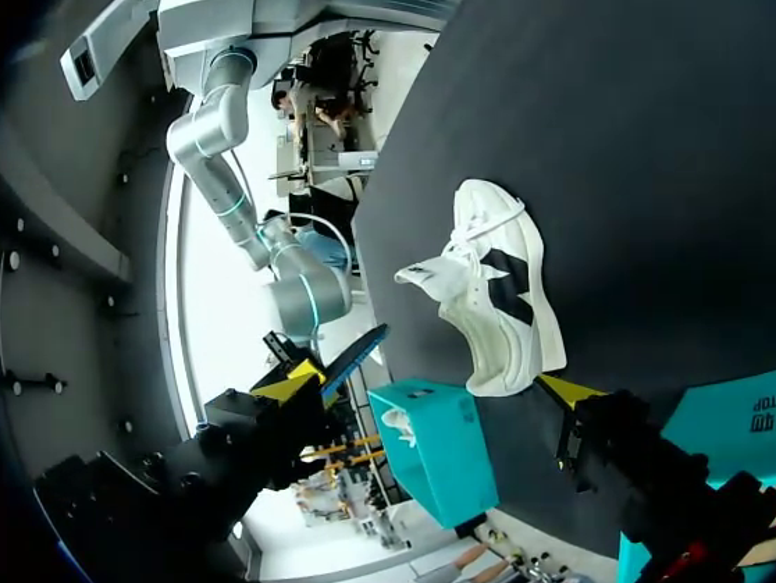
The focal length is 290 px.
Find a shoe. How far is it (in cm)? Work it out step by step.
Pixel: (483, 281)
Opposite edges: (445, 319), (542, 255)
Size in pixels = √((542 - 445)² + (319 - 255)²) = 116 px
Physical size ≈ 14.5 cm
Depth = focal length × physical size / size in pixels = 290 × 14.5 / 116 = 36.2 cm
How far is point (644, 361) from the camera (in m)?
0.230
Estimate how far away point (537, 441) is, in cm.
38.2
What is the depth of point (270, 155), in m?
3.383
